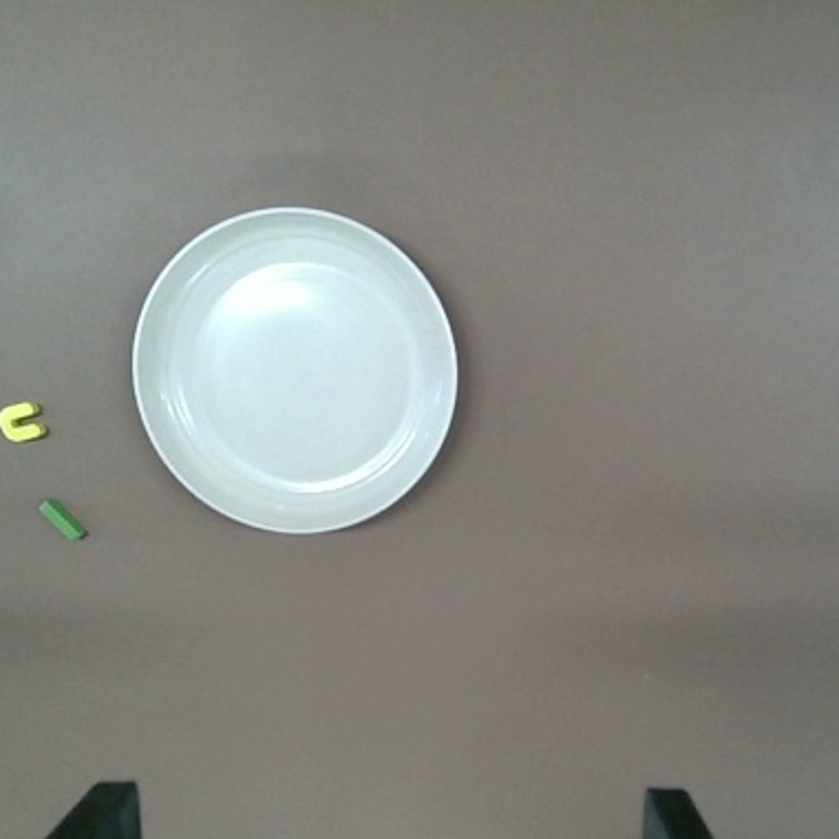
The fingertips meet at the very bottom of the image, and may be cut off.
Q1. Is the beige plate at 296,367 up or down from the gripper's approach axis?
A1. Go up.

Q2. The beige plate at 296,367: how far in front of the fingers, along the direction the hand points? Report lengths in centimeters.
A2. Approx. 39.3 cm.

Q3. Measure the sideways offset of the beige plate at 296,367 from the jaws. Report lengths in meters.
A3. 0.086 m to the left, approximately.

